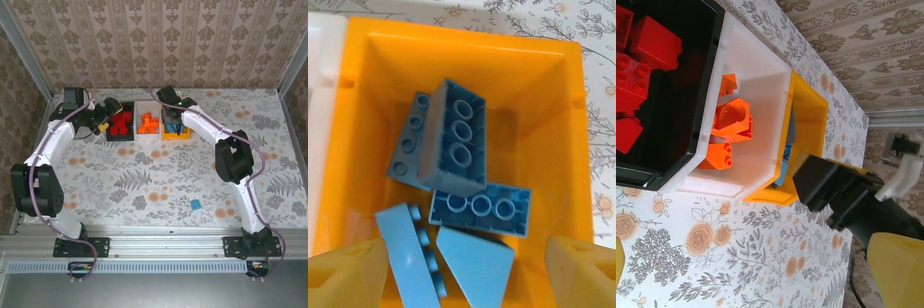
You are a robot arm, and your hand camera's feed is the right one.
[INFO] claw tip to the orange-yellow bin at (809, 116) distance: 35.0 cm
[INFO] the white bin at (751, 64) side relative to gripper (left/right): right
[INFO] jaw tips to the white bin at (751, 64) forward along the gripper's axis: 24.4 cm
